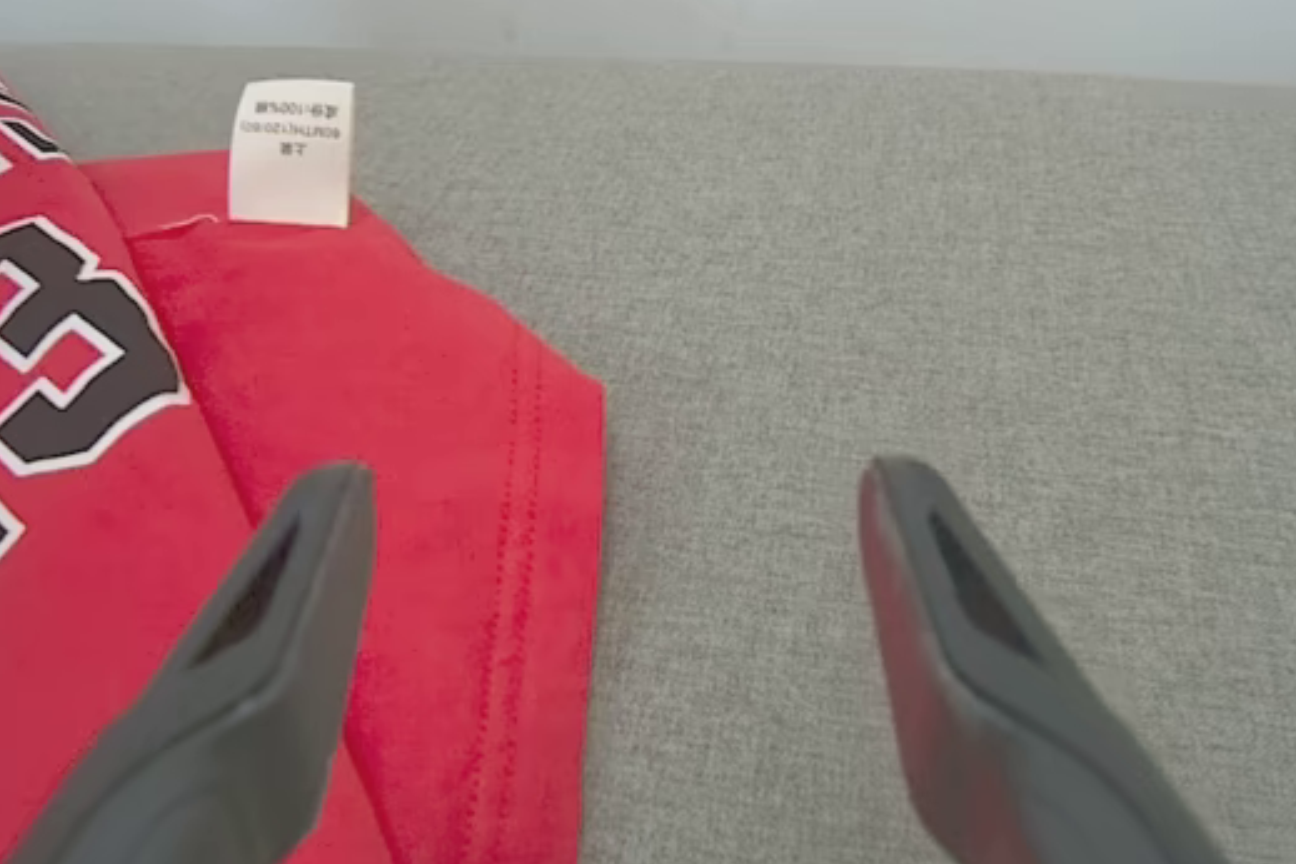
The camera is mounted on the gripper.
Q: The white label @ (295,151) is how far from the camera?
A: roughly 251 mm
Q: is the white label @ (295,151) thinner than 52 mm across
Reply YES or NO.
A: YES
